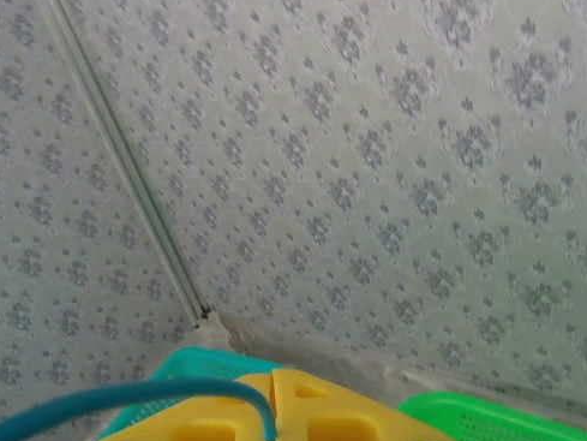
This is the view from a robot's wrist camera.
Q1. What's the distance to the surface at x=58, y=292 from the camera position? Use centimetres. Use a full sentence.
A1. The surface at x=58, y=292 lies at roughly 77.5 centimeters from the camera.

Q2. What's the distance to the surface at x=325, y=152 from the camera position? Use centimetres. Use a full sentence.
A2. The surface at x=325, y=152 lies at roughly 60.9 centimeters from the camera.

Q3. What's the distance to the surface at x=163, y=238 from the camera position? Use centimetres. Use a full sentence.
A3. The surface at x=163, y=238 lies at roughly 92.4 centimeters from the camera.

